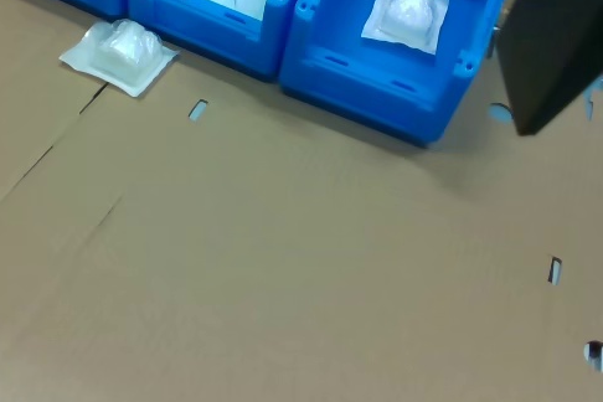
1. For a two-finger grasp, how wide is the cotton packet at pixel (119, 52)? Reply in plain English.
It measures about 5.9 cm.
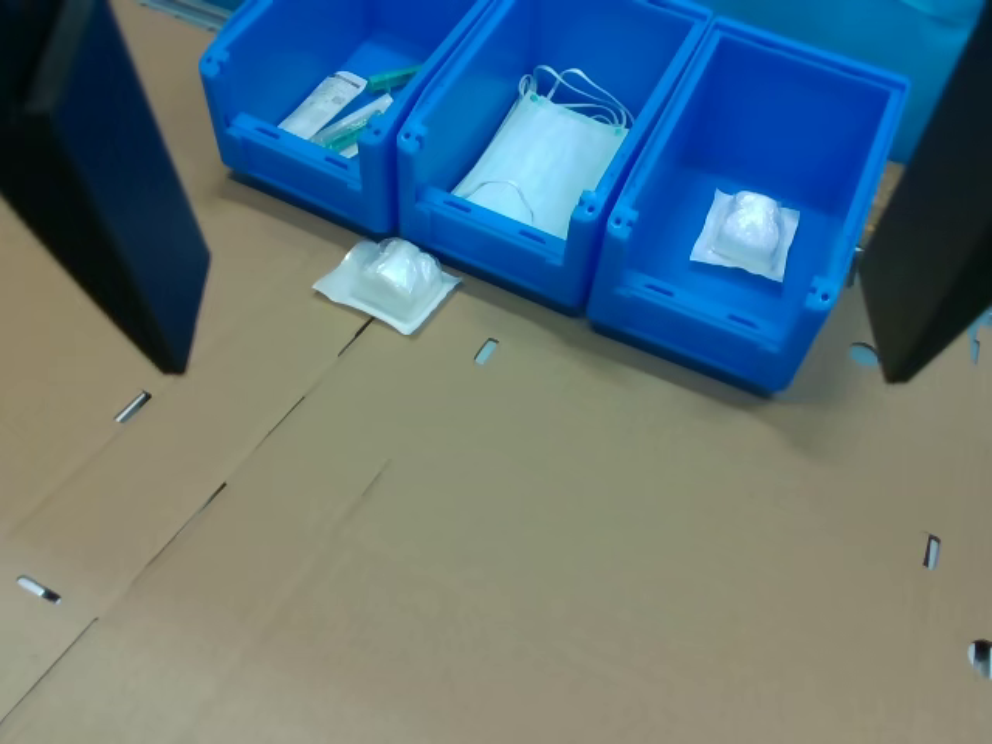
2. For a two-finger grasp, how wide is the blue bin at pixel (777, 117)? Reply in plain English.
It measures about 14.8 cm.
